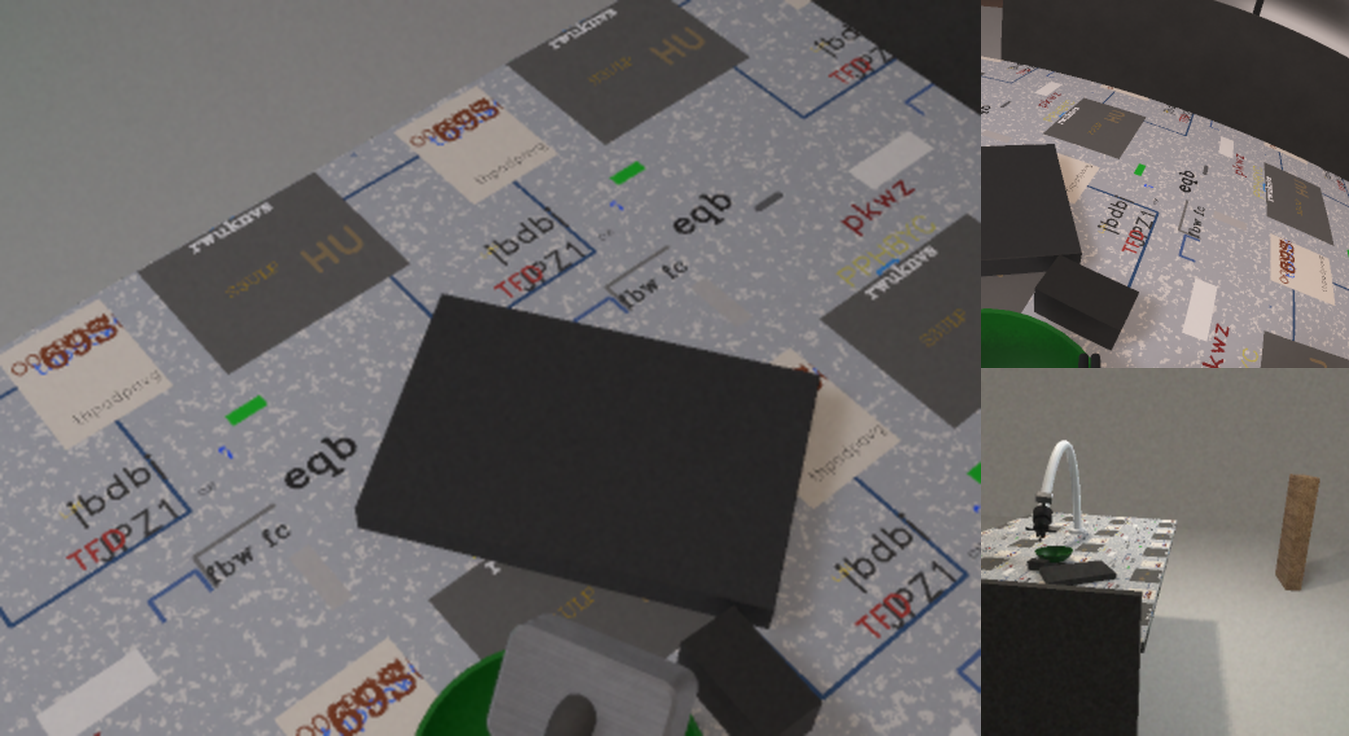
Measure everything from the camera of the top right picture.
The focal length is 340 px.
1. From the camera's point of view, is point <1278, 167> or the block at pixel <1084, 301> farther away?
Point <1278, 167> is more distant.
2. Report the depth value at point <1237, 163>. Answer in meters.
It's roughly 0.472 m from the lens.
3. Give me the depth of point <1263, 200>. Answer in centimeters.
42.2 cm or so.
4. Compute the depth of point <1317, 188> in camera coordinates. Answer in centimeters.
49.7 cm, roughly.
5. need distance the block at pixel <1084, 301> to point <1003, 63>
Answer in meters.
Around 0.532 m.
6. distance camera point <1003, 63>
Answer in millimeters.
Around 561 mm.
